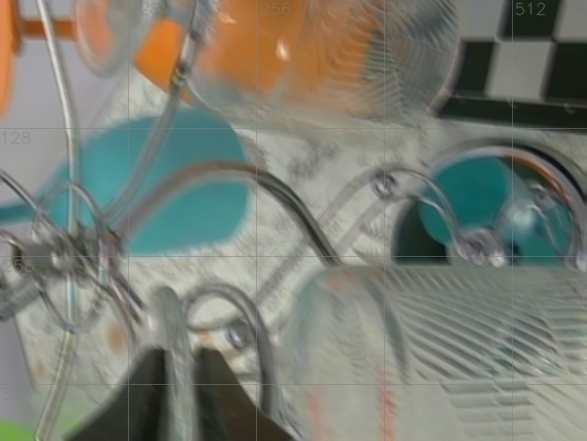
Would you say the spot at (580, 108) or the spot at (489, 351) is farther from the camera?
the spot at (580, 108)
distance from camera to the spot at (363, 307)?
16.7 cm
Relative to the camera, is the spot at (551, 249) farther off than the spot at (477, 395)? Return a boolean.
true
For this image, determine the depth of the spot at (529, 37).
45.4 cm
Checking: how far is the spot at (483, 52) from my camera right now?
47.3 cm
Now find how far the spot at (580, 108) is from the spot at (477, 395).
31.6 cm
